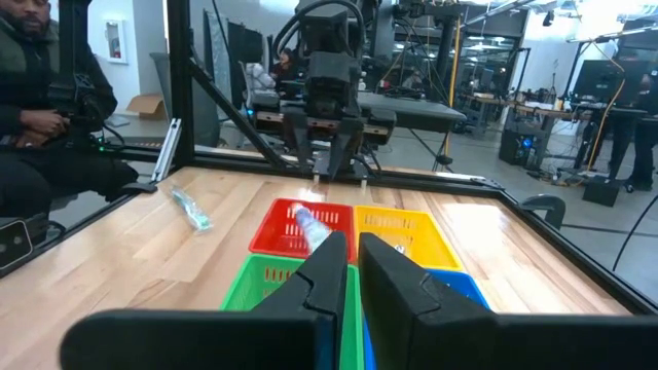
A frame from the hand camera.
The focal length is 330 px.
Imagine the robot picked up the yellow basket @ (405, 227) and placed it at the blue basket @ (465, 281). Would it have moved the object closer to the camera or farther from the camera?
closer
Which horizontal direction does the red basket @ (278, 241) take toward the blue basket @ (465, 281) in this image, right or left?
right
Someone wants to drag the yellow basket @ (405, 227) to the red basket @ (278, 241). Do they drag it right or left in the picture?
left
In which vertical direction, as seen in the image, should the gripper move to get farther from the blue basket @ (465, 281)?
up
